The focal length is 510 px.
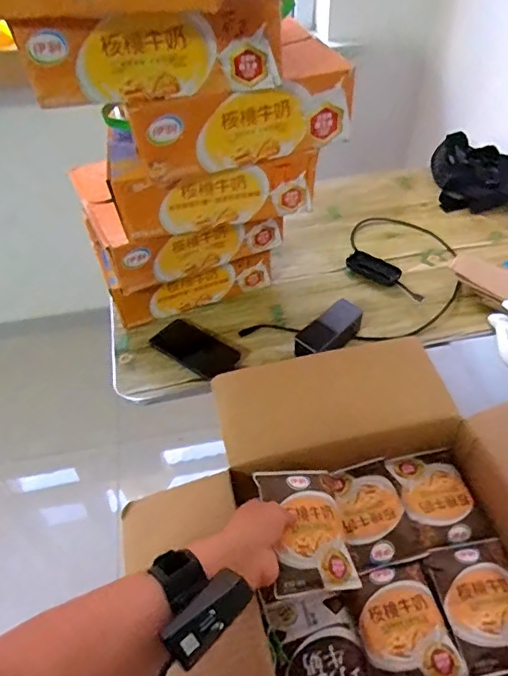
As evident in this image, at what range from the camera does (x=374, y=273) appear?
1030mm

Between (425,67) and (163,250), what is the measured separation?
1.13 m

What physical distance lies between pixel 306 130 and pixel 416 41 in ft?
3.30

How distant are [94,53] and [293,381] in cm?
45.6

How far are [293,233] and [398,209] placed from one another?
0.942ft

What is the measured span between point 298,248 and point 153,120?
521 millimetres

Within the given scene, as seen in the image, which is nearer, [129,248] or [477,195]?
[129,248]

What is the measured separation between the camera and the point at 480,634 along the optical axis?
1.744 ft

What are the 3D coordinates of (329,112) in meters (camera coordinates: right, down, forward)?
(0.105, -0.314, 0.711)

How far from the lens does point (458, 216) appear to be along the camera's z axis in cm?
119.9

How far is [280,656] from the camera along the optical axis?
1.801 feet

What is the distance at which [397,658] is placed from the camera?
0.52m

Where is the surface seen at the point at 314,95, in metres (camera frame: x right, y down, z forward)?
(0.081, -0.327, 0.689)

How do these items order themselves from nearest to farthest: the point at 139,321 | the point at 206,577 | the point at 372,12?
the point at 206,577 < the point at 139,321 < the point at 372,12

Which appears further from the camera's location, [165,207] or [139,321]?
[139,321]

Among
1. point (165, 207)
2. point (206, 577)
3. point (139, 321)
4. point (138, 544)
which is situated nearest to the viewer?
point (206, 577)

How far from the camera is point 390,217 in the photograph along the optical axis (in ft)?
3.96

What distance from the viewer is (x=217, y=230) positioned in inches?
33.72

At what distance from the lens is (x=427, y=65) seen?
148.7cm

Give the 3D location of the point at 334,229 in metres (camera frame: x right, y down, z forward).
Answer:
(0.179, -0.241, 1.136)

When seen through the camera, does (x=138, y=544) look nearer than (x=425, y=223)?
Yes

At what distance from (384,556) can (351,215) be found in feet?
2.64

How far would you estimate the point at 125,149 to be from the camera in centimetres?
83.6
